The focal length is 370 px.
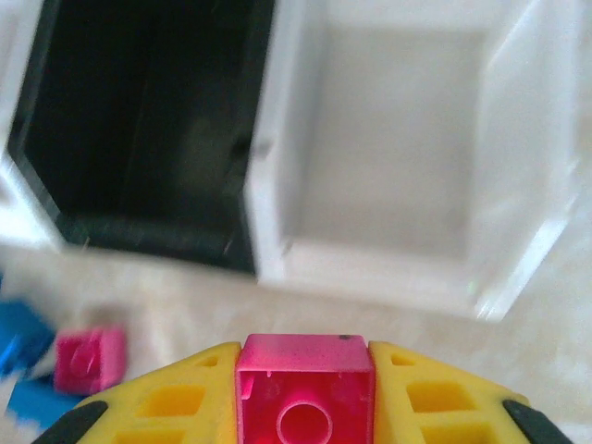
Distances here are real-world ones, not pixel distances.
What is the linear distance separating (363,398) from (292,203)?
14.8cm

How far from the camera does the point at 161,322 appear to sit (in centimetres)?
23.0

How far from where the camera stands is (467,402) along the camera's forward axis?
63 millimetres

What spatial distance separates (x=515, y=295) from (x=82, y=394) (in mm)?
251

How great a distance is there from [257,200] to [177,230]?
0.060 meters

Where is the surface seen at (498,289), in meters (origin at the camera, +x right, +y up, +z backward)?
(0.113, -0.035, -0.202)

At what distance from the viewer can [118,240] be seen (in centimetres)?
20.7

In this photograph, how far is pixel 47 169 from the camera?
0.196 m

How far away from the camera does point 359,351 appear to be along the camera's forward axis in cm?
8.3

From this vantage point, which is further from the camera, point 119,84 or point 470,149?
point 119,84

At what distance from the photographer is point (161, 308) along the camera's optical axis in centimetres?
23.2

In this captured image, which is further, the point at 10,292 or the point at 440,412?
the point at 10,292

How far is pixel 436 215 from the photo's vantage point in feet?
0.691

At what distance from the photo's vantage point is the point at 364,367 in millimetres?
75

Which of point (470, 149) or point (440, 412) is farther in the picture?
point (470, 149)

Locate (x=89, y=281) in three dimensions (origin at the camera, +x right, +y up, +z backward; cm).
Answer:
(-13.9, -3.7, -24.2)

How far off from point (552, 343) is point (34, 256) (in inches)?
12.93

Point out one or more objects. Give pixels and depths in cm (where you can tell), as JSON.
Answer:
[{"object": "black bin", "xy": [139, 120], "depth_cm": 24.8}, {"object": "white bin", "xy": [518, 213]}, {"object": "counter", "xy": [166, 305], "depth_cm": 23.1}, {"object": "pink lego brick", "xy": [305, 370], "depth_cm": 7.7}]
